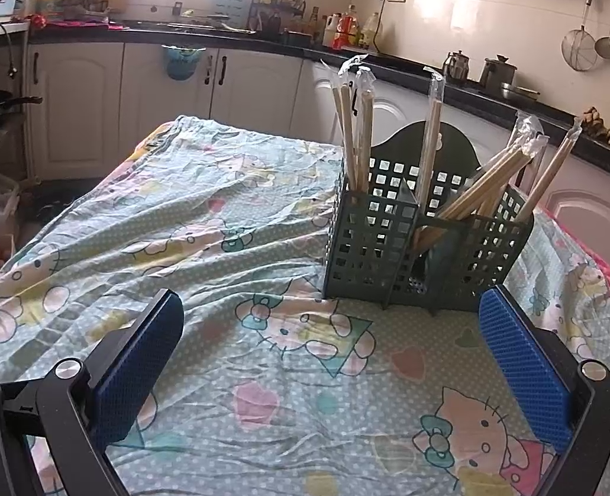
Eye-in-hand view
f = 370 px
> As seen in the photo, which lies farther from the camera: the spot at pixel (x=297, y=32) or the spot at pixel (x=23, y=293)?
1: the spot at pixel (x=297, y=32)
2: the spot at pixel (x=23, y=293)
1
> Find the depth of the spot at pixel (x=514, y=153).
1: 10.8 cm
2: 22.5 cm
2
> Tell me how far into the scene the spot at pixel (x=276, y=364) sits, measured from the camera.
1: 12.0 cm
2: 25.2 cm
2
